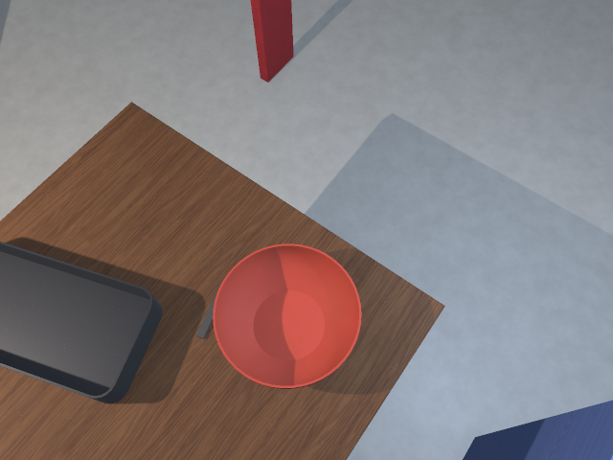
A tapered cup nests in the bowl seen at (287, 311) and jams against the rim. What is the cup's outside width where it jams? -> 9.4 inches.
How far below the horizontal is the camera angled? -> 64 degrees.
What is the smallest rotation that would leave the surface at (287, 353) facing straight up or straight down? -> 0 degrees.
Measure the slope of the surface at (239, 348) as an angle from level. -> 45 degrees.
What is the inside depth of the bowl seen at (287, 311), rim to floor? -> 3.1 inches.
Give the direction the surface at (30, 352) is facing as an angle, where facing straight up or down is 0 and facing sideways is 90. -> 0 degrees.
